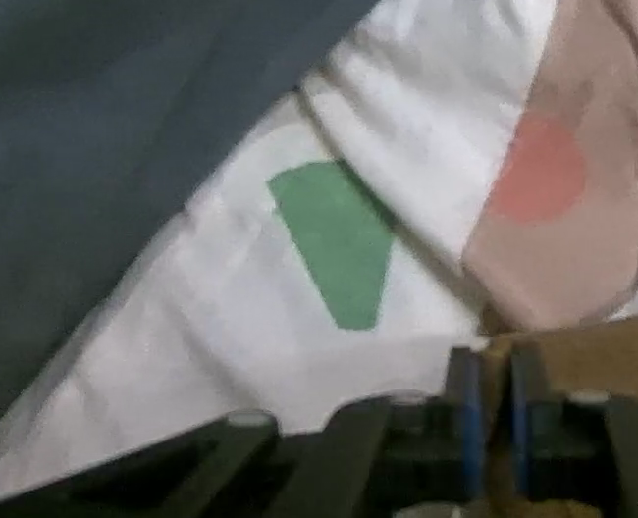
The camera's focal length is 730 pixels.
> Depth reading at the spot at pixel (75,391)?
(1) 21cm (2) 13cm (3) 34cm
(1)
> is the spot at pixel (556,410) nearer to camera compared to the spot at pixel (208,83)
(1) No (2) Yes
(2)
> Guess how far the spot at pixel (67,230) is from the lens.
(1) 19cm (2) 38cm
(1)
> What's the 3D distance the spot at pixel (75,391) to the spot at pixel (67,230)?
(1) 9cm (2) 3cm (3) 5cm
(3)
> What depth does the camera see the spot at pixel (84,223) at?
(1) 29cm (2) 19cm (3) 13cm
(2)
